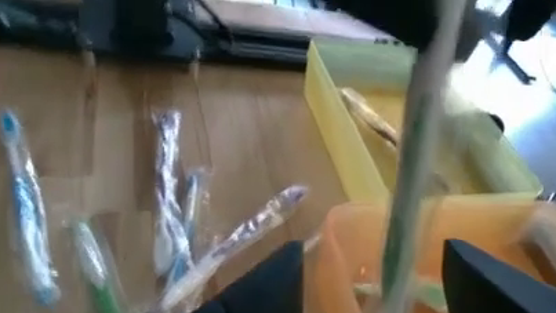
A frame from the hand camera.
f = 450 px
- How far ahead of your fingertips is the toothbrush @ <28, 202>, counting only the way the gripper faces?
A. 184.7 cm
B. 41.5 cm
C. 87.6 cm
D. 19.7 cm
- D
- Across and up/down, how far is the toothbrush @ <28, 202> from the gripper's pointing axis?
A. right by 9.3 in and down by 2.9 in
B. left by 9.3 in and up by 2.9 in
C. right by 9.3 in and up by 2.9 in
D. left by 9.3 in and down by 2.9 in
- D
